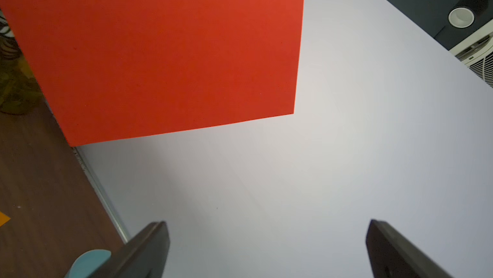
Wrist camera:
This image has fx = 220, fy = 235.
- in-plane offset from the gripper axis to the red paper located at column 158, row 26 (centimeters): left: 7.0 / up: 7.0
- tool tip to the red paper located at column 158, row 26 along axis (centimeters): 9.3
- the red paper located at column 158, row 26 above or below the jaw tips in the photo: above
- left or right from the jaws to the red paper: left
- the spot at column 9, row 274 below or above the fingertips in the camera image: below
